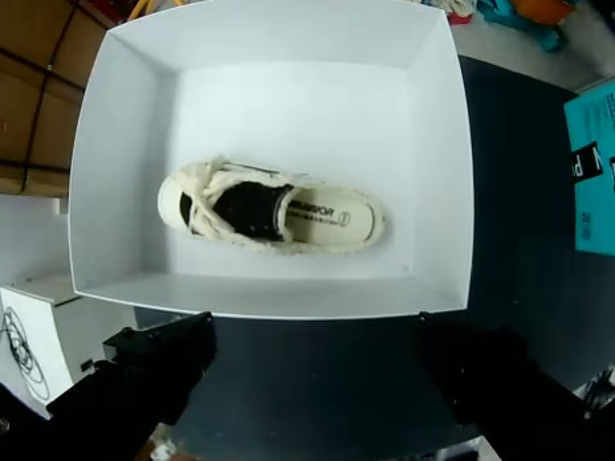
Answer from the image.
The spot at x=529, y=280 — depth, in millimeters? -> 343 millimeters
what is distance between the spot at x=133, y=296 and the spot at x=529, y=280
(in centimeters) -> 53.7 centimeters
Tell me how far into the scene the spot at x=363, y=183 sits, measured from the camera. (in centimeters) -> 34.0 centimeters
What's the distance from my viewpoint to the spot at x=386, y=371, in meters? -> 0.351 meters
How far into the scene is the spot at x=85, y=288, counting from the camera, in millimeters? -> 228 millimeters
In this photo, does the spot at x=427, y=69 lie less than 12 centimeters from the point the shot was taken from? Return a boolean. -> false
